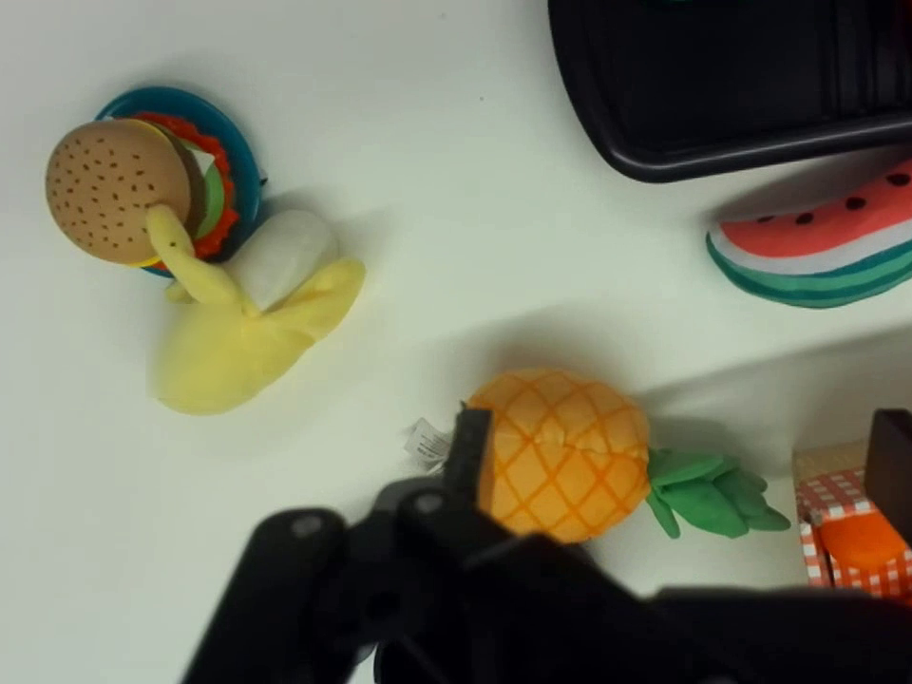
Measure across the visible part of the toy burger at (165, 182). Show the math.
Physical size: about 9.3 cm
Edges: (77, 245), (238, 131)
Size in the image = sqrt((238 - 77)^2 + (245 - 131)^2) = 197 px
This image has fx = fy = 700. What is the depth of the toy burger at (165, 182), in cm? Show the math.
Depth = focal length * physical size / size in the image = 700 * 9.3 / 197 = 33.0 cm
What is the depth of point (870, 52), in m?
0.33
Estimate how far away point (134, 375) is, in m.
0.41
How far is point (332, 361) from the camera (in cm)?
40.0
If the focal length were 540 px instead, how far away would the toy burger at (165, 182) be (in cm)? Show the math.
Depth = focal length * physical size / size in the image = 540 * 9.3 / 197 = 25.5 cm
